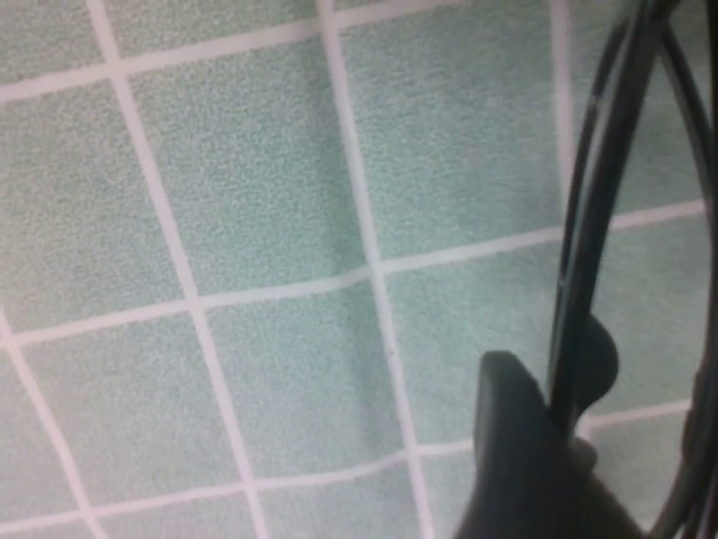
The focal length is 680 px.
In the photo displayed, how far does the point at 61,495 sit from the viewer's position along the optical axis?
16.6 cm

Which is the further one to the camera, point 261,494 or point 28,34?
point 261,494

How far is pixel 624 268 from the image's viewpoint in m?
0.148

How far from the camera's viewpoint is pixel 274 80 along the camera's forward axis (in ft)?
0.420

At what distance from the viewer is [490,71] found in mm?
129

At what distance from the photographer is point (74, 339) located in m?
0.149

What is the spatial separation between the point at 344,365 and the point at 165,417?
0.043m

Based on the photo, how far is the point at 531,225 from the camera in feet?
0.468

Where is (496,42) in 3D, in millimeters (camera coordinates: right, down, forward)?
(26, -45, 127)

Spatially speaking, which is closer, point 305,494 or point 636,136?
point 636,136

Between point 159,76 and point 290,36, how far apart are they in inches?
0.99

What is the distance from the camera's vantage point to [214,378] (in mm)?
154

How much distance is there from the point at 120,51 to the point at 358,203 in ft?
0.171

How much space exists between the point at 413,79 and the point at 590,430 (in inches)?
3.70

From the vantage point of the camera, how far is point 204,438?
0.161 m

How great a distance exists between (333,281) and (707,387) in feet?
0.240

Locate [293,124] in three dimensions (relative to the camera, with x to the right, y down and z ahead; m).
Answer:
(-0.012, -0.031, 0.131)

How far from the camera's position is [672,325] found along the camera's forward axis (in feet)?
0.505

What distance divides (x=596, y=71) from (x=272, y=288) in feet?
0.254

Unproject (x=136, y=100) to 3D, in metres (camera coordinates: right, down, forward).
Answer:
(-0.041, -0.034, 0.128)
